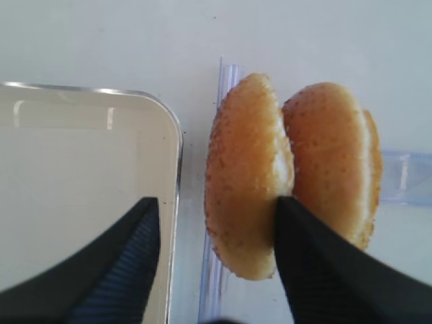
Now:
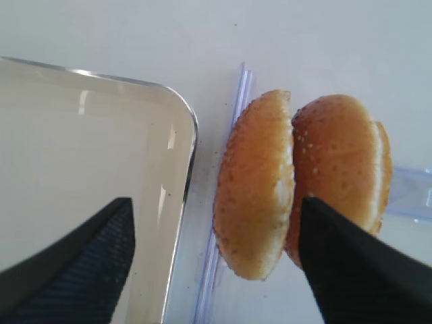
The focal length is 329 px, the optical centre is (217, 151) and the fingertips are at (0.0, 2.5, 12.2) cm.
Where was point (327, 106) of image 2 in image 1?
[309, 98]
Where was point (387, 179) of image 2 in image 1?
[377, 176]
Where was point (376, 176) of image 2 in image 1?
[363, 173]
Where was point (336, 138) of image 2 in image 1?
[317, 133]
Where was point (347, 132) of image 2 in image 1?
[329, 125]
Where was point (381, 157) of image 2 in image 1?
[368, 151]
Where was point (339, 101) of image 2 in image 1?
[322, 90]
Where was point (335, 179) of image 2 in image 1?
[317, 180]
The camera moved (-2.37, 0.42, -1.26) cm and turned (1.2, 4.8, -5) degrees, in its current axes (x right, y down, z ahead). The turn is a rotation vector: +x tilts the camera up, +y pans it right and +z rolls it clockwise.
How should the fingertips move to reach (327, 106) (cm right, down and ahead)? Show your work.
Match in image 1: (309, 98)
Lens distortion: small
Without the rotation = (309, 98) rotated by (-1.2, -4.8, 5) degrees = (284, 113)
Disparity in x = 284 - 327 = -43 px
Pixels from centre = 284 - 217 = 67 px
Depth = (focal length * move right - pixels from centre * move ahead) / disparity = (329 * (-2.37) - 67 * (-1.26)) / (-43) = (-779.73 - (-84.42)) / (-43) = -695.31 / (-43) = 16.2 cm
Right of the camera = (x - centre x) * depth / focal length = (327 - 217) * 16.2 / 329 = 5.4 cm
Down from the camera = (y - centre y) * depth / focal length = (106 - 151) * 16.2 / 329 = -2.2 cm
From the fingertips = (right, down, depth) - fingertips = (5.4, -2.2, 16.2) - (0.0, 2.5, 12.2) = (5.4, -4.7, 4.0) cm
If I closed now, would that point be between the fingertips? no
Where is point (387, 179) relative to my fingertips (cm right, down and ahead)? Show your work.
Match in image 1: (377, 176)
Lens distortion: small
Without the rotation = (377, 176) rotated by (-1.2, -4.8, 5) degrees = (342, 194)
Disparity in x = 342 - 387 = -45 px
Pixels from centre = 342 - 217 = 125 px
Depth = (focal length * move right - pixels from centre * move ahead) / disparity = (329 * (-2.37) - 125 * (-1.26)) / (-45) = (-779.73 - (-157.5)) / (-45) = -622.23 / (-45) = 13.8 cm
Right of the camera = (x - centre x) * depth / focal length = (387 - 217) * 13.8 / 329 = 7.1 cm
Down from the camera = (y - centre y) * depth / focal length = (179 - 151) * 13.8 / 329 = 1.2 cm
From the fingertips = (right, down, depth) - fingertips = (7.1, 1.2, 13.8) - (0.0, 2.5, 12.2) = (7.1, -1.3, 1.6) cm
If I closed now, would that point be between the fingertips? no
